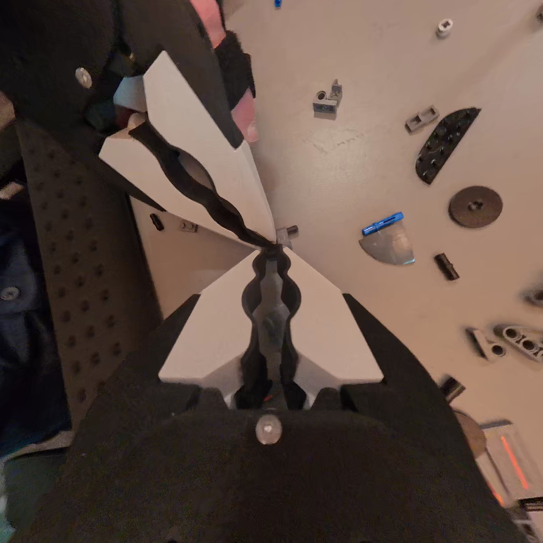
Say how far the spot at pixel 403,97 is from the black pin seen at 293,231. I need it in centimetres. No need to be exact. 11 cm.
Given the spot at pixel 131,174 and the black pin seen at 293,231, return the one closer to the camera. The spot at pixel 131,174.
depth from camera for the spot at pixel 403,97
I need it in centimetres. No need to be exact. 15 cm.
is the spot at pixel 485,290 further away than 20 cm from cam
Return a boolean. False
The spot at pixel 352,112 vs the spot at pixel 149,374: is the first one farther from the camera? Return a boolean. True
